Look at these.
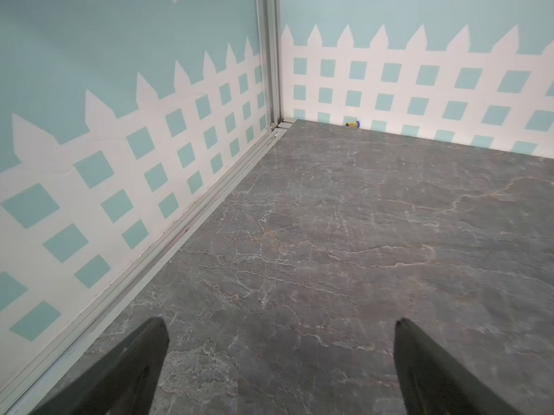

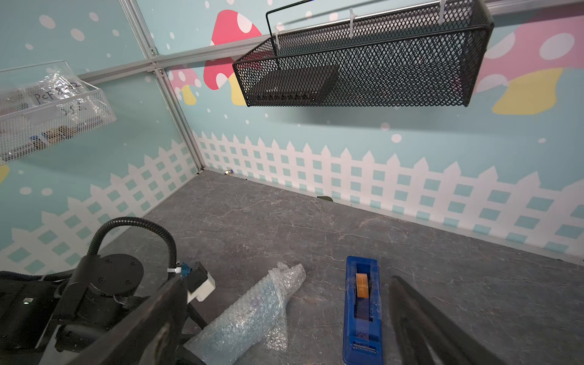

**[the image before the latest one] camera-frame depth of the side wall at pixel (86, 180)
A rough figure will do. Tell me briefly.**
It's about 25 cm away.

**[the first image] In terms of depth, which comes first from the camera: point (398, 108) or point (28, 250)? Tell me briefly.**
It's point (28, 250).

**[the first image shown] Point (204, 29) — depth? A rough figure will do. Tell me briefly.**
33 cm or so.

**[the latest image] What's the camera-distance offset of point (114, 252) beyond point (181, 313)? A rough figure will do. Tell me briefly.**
Around 52 cm deeper.

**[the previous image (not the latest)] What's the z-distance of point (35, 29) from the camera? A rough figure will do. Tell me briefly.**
Somewhere near 18 cm.

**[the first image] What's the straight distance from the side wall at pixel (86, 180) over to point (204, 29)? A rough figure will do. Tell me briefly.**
roughly 25 cm

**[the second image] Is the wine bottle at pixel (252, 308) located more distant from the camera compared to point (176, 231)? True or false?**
False

